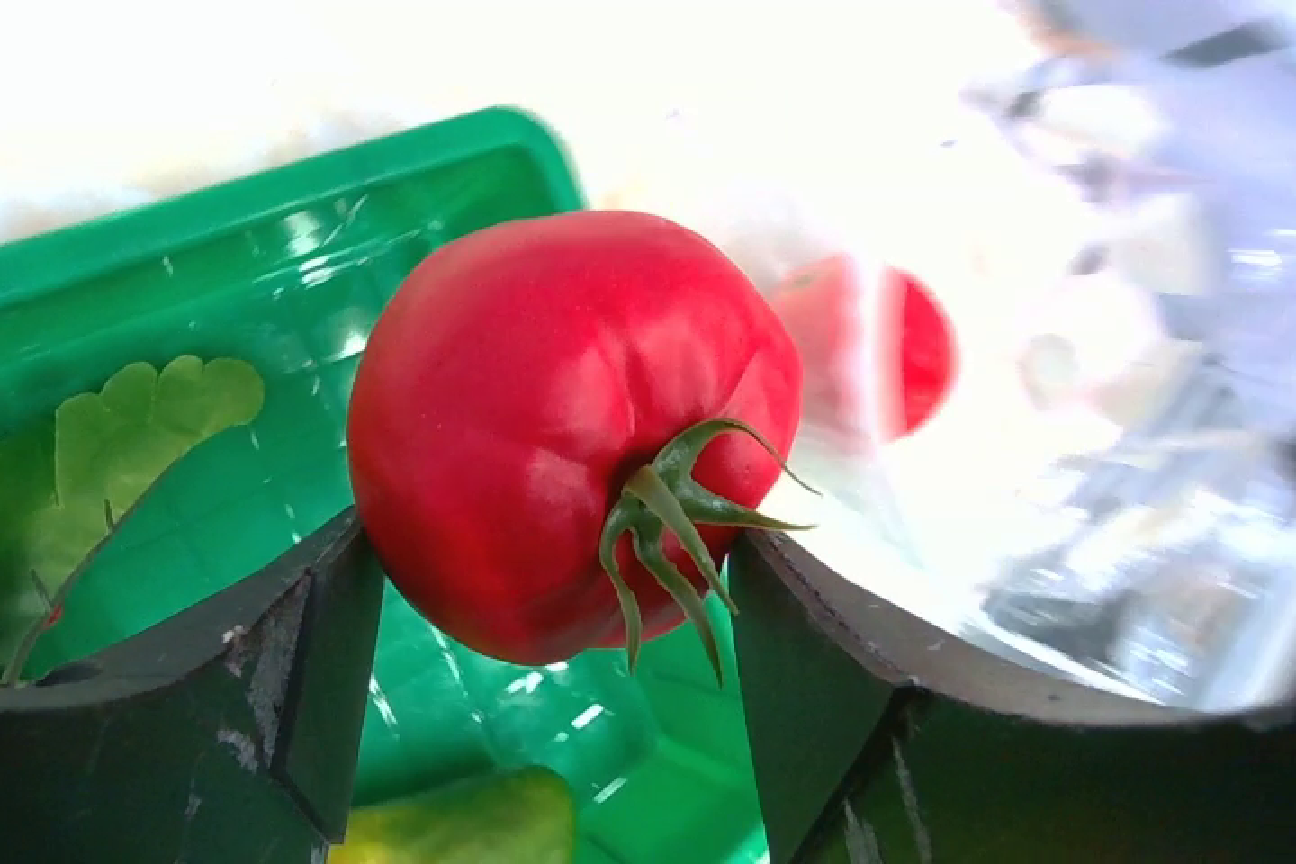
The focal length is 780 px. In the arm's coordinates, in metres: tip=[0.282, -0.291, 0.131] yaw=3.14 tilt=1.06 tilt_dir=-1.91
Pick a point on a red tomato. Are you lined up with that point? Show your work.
Red tomato: pixel (551, 414)
Where the gripper would land, going straight down: (552, 533)
Offset right in the picture ≈ -0.022 m
Offset up in the picture ≈ 0.017 m
Picture right, in the arm's axes = (cos(yaw), sin(yaw)) = (cos(3.14), sin(3.14)) = (-1.000, 0.002)
Picture up, in the arm's axes = (-sin(yaw), cos(yaw)) = (-0.002, -1.000)
Move = offset right × picture right + offset up × picture up = -0.022 × (-1.000, 0.002) + 0.017 × (-0.002, -1.000) = (0.022, -0.017) m
Target = tip + move = (0.282, -0.291) + (0.022, -0.017) = (0.304, -0.308) m
Length of the move = √(0.022² + (-0.017)²) = 0.028 m
Lined up (within 0.02 m)? 0.028 ≥ 0.02, so no
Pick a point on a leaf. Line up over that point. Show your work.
Leaf: pixel (119, 434)
Where the gripper would land, going straight down: (552, 533)
Offset right in the picture ≈ -0.072 m
Offset up in the picture ≈ 0.024 m
Picture right, in the arm's axes = (cos(yaw), sin(yaw)) = (cos(3.14), sin(3.14)) = (-1.000, 0.002)
Picture up, in the arm's axes = (-sin(yaw), cos(yaw)) = (-0.002, -1.000)
Move = offset right × picture right + offset up × picture up = -0.072 × (-1.000, 0.002) + 0.024 × (-0.002, -1.000) = (0.072, -0.024) m
Target = tip + move = (0.282, -0.291) + (0.072, -0.024) = (0.354, -0.315) m
Length of the move = √(0.072² + (-0.024)²) = 0.076 m
Lined up before moving (within 0.02 m)? 0.076 ≥ 0.02, so no
